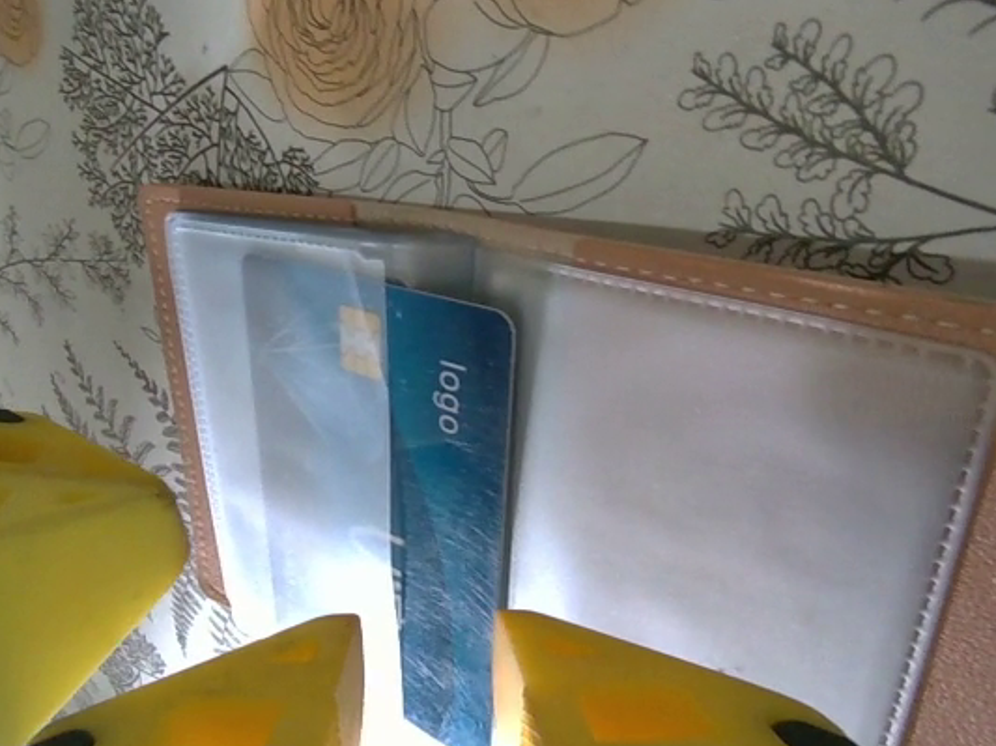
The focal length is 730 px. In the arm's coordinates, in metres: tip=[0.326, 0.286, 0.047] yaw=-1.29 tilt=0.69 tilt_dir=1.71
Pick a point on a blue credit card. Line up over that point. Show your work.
Blue credit card: pixel (453, 483)
Spot straight below the gripper: (540, 550)
Offset right in the picture ≈ -0.014 m
Offset up in the picture ≈ 0.009 m
Picture right, in the arm's axes = (cos(yaw), sin(yaw)) = (cos(-1.29), sin(-1.29)) = (0.277, -0.961)
Picture up, in the arm's axes = (-sin(yaw), cos(yaw)) = (0.961, 0.277)
Move = offset right * picture right + offset up * picture up = -0.014 * (0.277, -0.961) + 0.009 * (0.961, 0.277) = (0.005, 0.016) m
Target = tip + move = (0.326, 0.286) + (0.005, 0.016) = (0.331, 0.302) m
Length of the move = sqrt(0.005^2 + 0.016^2) = 0.017 m
Lined up before moving (within 0.02 m)? 0.017 < 0.02, so yes
